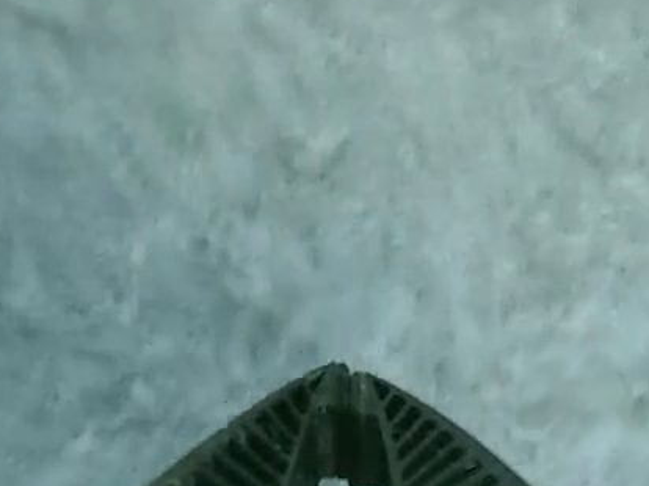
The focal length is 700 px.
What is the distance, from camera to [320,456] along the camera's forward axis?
11.3 centimetres

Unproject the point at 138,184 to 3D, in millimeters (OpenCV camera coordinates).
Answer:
(-35, -11, 140)

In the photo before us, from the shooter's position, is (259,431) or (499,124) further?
(499,124)

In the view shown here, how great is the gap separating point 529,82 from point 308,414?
3.43 inches

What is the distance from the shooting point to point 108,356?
13.5 cm

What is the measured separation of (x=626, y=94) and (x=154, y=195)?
0.336 feet

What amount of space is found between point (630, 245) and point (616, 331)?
19 millimetres

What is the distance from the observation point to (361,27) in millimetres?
150

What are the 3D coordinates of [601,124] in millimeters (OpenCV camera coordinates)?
(60, -26, 150)

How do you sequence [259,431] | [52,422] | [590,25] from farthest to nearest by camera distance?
[590,25] > [52,422] > [259,431]

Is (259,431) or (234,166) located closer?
(259,431)

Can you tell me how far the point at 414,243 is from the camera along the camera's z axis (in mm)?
142

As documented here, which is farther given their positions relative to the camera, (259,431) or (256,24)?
(256,24)

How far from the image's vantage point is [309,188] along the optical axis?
0.143 m

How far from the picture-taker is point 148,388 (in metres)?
0.134

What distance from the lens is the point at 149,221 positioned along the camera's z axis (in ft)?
0.457

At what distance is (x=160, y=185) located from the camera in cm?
14.1

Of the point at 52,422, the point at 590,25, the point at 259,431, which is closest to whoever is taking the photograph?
the point at 259,431

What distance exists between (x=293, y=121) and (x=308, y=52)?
0.60 inches

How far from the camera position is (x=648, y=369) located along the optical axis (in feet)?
0.463

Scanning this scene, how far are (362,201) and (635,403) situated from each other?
70 mm

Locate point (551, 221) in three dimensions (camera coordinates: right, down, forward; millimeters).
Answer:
(48, -4, 145)

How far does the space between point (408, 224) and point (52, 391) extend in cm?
7.3
